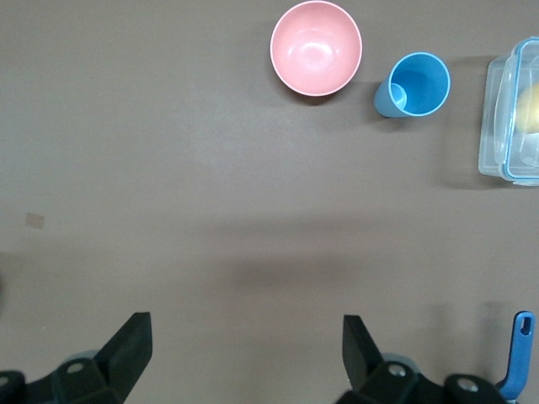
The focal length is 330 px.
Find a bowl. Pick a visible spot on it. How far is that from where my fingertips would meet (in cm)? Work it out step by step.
Where the fingertips would meet: pixel (250, 321), depth ~ 16.4 cm
Bowl: pixel (315, 46), depth ~ 50.7 cm
Ahead = object depth - fingertip depth = 50.7 - 16.4 = 34.3 cm
Right of the fingertips ~ 7.9 cm
Down from the fingertips ~ -30.5 cm
Straight-line distance = sqrt(ahead**2 + right**2 + down**2) = sqrt(34.3**2 + 7.9**2 + (-30.5)**2) = 46.6 cm
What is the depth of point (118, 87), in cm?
52.7
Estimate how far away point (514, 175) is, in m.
0.474
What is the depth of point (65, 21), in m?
0.515
